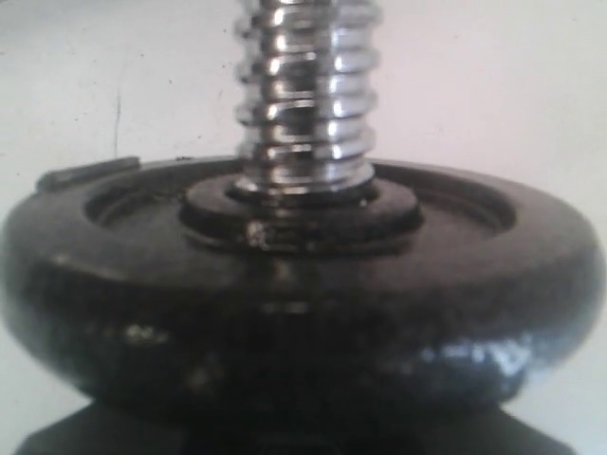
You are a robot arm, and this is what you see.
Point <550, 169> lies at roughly 22.9 cm from the camera.
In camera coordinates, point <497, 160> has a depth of 22.5 cm.
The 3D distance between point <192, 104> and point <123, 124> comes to 3.0 cm.
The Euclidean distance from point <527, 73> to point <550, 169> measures 5.1 cm.
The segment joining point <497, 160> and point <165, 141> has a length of 15.4 cm.
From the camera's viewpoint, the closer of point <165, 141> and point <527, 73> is point <165, 141>.
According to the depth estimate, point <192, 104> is 20.6 cm from the camera.
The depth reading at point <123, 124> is 20.0 cm.
